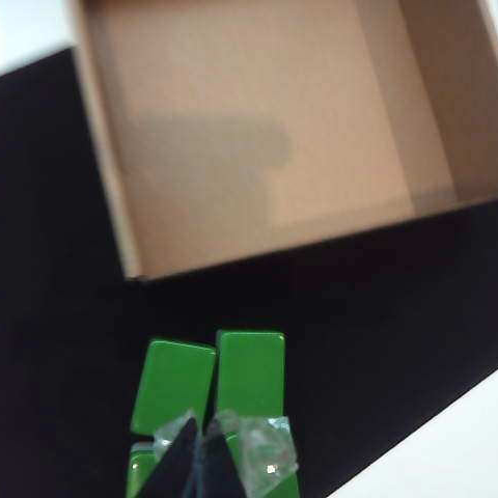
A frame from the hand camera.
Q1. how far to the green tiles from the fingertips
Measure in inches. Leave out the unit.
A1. 5.4

